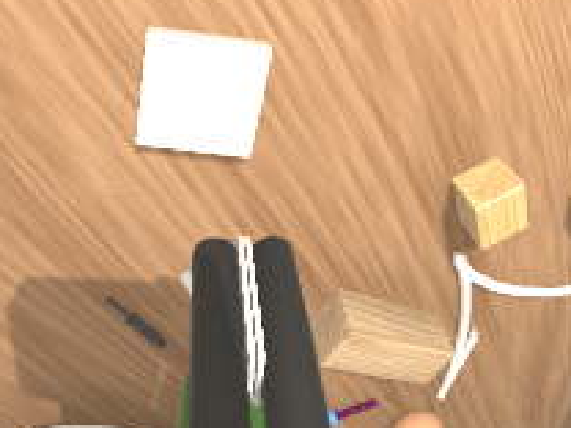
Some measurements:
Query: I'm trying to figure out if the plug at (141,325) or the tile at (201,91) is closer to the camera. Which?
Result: tile
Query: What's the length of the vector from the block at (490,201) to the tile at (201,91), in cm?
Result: 13.7
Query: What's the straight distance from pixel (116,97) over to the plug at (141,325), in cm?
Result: 12.8
